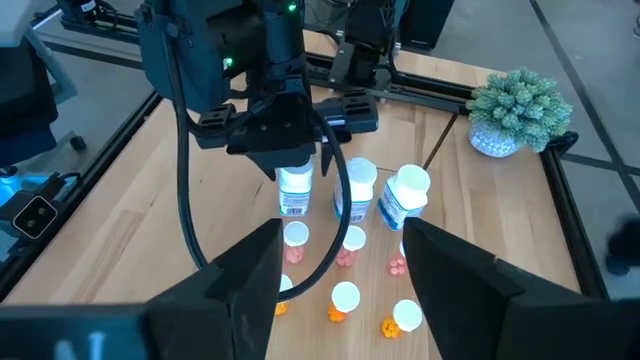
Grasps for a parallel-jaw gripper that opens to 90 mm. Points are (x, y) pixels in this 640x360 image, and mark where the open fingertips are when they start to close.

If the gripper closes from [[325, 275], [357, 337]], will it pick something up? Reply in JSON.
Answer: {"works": true}

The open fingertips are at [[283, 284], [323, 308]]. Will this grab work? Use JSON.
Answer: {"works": false, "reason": "finger_hits_object"}

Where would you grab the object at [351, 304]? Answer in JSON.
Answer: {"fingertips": [[321, 292], [362, 317]]}

